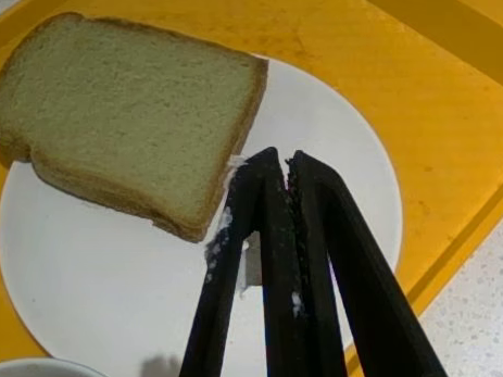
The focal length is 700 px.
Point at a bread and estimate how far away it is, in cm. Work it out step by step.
Position in the image: (124, 103)
Edges: (7, 62), (235, 153)
Size in pixels = √((235 − 7)² + (153 − 62)²) = 245 px
Real size ≈ 13.2 cm
Distance from the camera = focal length × real size ÷ size in pixels = 700 × 13.2 ÷ 245 = 37.7 cm
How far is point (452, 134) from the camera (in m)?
0.40
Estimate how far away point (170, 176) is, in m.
0.36
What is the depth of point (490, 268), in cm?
36.5
